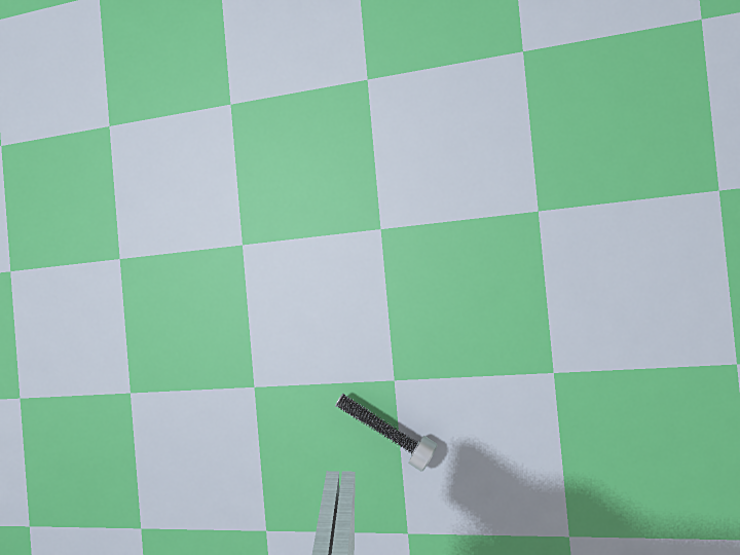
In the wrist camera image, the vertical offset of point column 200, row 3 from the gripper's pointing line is fifteen centimetres up.
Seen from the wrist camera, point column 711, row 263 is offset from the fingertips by twelve centimetres to the right.
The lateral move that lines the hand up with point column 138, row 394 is nine centimetres to the left.
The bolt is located five centimetres from the end effector's fingertips.
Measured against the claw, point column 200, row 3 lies left.
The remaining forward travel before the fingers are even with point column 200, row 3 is twelve centimetres.
